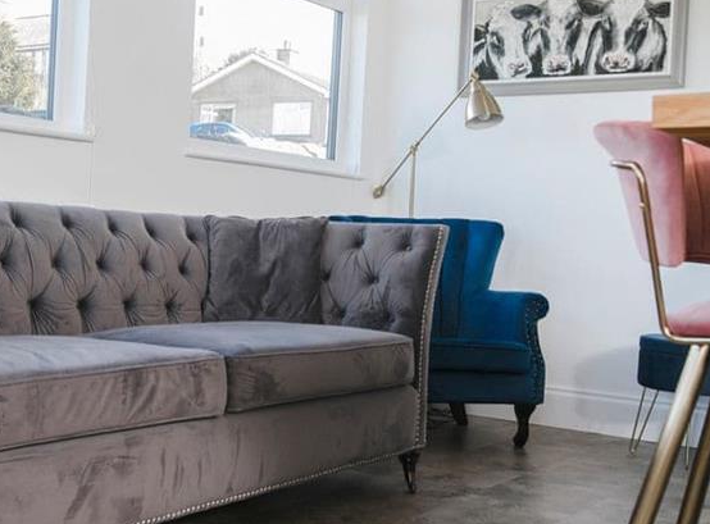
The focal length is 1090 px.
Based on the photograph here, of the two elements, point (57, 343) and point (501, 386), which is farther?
point (501, 386)

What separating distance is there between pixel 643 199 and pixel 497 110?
3156 mm

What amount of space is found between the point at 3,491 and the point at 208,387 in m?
0.60

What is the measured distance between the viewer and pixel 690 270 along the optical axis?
4.53m

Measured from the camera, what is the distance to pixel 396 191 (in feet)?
17.6

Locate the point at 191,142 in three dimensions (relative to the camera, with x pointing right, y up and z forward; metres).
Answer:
(-0.63, 0.46, 4.21)

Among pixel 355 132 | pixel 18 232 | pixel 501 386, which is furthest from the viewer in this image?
pixel 355 132

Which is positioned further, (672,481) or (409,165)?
(409,165)

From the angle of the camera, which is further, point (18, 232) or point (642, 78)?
point (642, 78)

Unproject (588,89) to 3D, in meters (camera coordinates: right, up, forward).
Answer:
(1.00, 0.74, 4.82)

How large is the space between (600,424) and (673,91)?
4.75ft

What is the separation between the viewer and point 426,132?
16.6 feet

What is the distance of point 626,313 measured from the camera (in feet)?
15.5

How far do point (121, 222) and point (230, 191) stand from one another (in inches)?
46.6

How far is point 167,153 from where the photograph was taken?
158 inches

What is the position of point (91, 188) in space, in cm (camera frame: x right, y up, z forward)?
(-90, 25, 368)

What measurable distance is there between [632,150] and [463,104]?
3684mm

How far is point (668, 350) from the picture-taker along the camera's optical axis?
4.02 m

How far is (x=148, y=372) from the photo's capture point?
230 cm

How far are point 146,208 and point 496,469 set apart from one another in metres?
1.54

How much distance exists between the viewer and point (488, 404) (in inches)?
174

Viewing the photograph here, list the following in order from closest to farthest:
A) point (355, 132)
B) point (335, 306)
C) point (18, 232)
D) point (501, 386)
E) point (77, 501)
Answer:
1. point (77, 501)
2. point (18, 232)
3. point (335, 306)
4. point (501, 386)
5. point (355, 132)

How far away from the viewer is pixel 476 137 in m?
5.09
